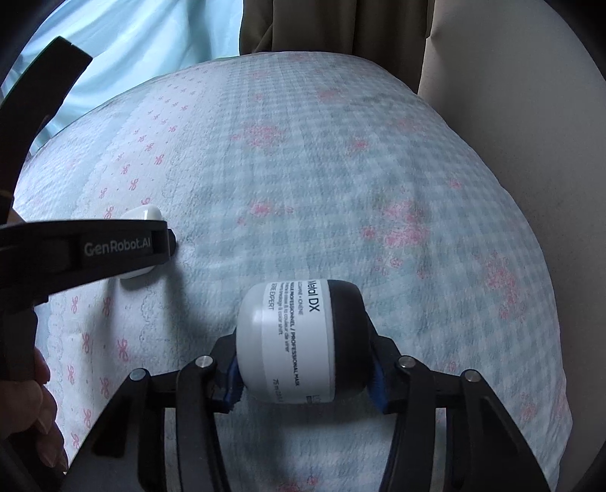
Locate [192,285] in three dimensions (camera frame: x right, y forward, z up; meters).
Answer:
(-0.067, 0.130, -0.017)

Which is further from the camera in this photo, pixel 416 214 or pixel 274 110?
pixel 274 110

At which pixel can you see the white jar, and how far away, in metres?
(299, 341), 0.073 metres

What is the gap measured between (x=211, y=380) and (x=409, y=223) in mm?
147

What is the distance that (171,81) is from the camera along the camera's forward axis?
31.2 cm

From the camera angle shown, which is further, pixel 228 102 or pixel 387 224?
pixel 228 102

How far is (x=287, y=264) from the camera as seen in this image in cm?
13.6

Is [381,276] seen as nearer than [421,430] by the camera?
No

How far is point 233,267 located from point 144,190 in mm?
127

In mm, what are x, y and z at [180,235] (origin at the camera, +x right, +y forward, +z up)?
(-87, 147, 16)

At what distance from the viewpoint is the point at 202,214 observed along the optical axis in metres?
0.155

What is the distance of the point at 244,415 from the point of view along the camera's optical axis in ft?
0.318

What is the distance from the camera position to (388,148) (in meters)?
0.189

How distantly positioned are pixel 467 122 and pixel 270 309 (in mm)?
553

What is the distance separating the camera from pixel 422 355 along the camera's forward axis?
0.107 metres

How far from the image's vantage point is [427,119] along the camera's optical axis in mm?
239

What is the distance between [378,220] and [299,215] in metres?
0.053

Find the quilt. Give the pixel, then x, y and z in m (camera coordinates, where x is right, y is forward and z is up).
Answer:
(341, 189), at (0.028, 0.162, 0.050)

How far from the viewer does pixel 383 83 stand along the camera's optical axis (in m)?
0.291
